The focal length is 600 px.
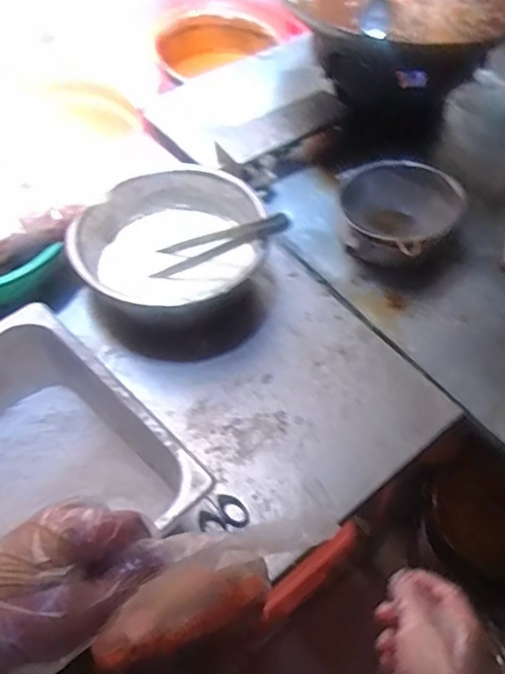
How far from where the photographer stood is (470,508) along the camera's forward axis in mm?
1198

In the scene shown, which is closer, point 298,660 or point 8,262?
point 8,262

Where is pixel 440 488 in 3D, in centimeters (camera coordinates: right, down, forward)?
(40.4, 32.5, 122.0)

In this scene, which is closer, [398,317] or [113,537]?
[113,537]

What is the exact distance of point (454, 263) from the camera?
3.155 ft

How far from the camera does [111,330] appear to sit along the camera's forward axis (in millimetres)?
947

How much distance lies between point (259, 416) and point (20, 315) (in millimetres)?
322

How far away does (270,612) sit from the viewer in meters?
1.192

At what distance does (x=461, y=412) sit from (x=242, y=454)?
307 mm

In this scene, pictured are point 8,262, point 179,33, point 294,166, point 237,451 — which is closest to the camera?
point 237,451

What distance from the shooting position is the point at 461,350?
90.4 centimetres

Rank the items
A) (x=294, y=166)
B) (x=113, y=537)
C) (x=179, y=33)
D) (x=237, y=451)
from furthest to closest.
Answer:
(x=179, y=33) > (x=294, y=166) > (x=237, y=451) > (x=113, y=537)

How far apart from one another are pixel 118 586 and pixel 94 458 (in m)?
0.445

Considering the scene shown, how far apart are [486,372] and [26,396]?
0.653 meters

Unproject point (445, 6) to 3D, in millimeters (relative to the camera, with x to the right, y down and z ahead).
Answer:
(325, -549, 1008)

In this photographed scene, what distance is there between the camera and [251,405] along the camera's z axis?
822mm

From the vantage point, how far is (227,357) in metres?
0.888

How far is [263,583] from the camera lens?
565 millimetres

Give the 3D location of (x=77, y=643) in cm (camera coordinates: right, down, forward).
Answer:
(-11.2, 19.9, 38.6)

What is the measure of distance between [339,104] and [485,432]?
68.2 cm

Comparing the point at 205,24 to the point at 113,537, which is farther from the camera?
the point at 205,24

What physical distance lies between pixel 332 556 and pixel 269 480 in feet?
1.807

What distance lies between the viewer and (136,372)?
89.4cm
